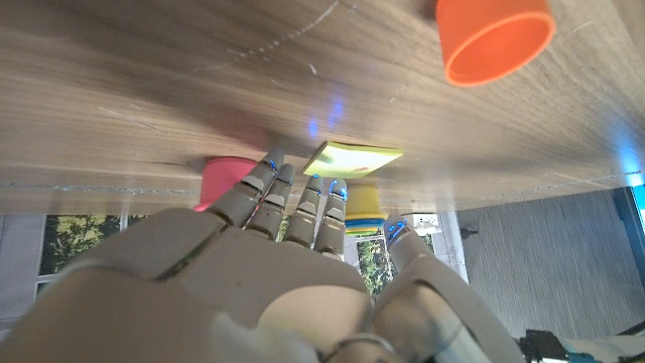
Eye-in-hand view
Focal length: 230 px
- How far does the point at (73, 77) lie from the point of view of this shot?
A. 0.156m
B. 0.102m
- B
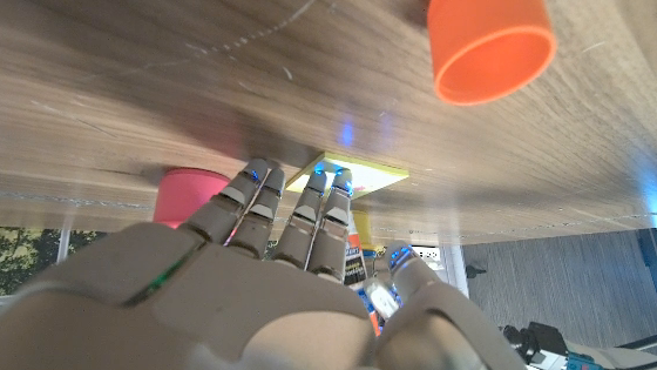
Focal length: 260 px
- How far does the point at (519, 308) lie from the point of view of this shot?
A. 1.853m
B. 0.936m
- A
